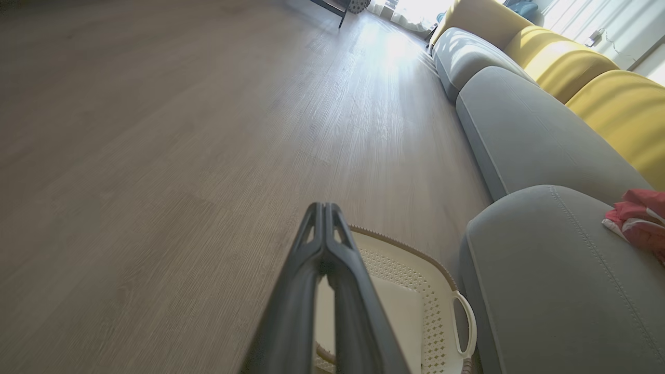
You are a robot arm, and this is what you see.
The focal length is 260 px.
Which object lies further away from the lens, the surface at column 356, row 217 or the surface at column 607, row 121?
Probably the surface at column 607, row 121.

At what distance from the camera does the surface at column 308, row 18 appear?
Its depth is about 2000 millimetres.

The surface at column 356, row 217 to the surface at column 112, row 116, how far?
I'd say 719 millimetres.

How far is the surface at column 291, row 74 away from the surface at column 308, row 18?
Roughly 1104 millimetres.

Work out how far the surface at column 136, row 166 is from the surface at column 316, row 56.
About 1201 millimetres.

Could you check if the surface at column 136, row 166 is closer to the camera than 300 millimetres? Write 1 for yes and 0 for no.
0

